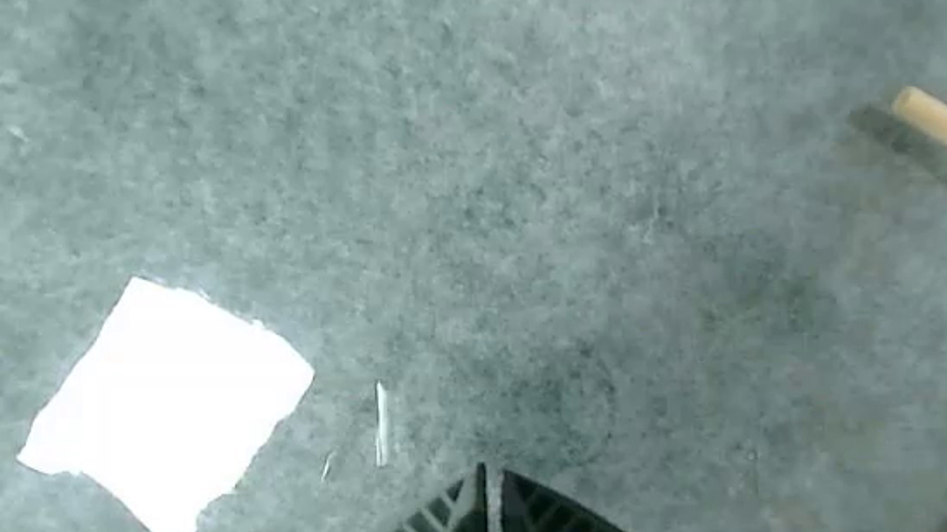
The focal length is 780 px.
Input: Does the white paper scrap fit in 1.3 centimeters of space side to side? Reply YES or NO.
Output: NO.
